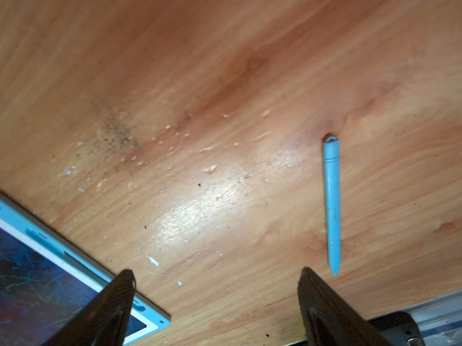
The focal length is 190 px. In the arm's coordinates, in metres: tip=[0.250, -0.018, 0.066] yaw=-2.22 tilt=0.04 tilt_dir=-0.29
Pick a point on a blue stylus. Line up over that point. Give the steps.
Blue stylus: at (331, 142)
Going straight down, the gripper lands at: (220, 210)
Error right in the picture ≈ 0.068 m
Error up in the picture ≈ 0.051 m
Picture right, in the arm's axes = (cos(yaw), sin(yaw)) = (cos(-2.22), sin(-2.22)) = (-0.605, -0.797)
Picture up, in the arm's axes = (-sin(yaw), cos(yaw)) = (0.797, -0.605)
Move = error right · picture right + error up · picture up = 0.068 · (-0.605, -0.797) + 0.051 · (0.797, -0.605) = (0.000, -0.085) m
New position = tip + move = (0.250, -0.018) + (0.000, -0.085) = (0.250, -0.103) m
Length of the move = √(0.000² + (-0.085)²) = 0.085 m
Lined up before the move (within 0.02 m)? 0.085 ≥ 0.02, so no
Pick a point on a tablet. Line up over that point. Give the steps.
Tablet: at (21, 280)
Going straight down, the gripper lands at: (220, 210)
Error right in the picture ≈ -0.180 m
Error up in the picture ≈ -0.074 m
Picture right, in the arm's axes = (cos(yaw), sin(yaw)) = (cos(-2.22), sin(-2.22)) = (-0.605, -0.797)
Picture up, in the arm's axes = (-sin(yaw), cos(yaw)) = (0.797, -0.605)
Move = error right · picture right + error up · picture up = -0.180 · (-0.605, -0.797) + (-0.074) · (0.797, -0.605) = (0.050, 0.188) m
New position = tip + move = (0.250, -0.018) + (0.050, 0.188) = (0.300, 0.170) m
Length of the move = √(0.050² + 0.188²) = 0.195 m
Lined up before the move (within 0.02 m)? 0.195 ≥ 0.02, so no
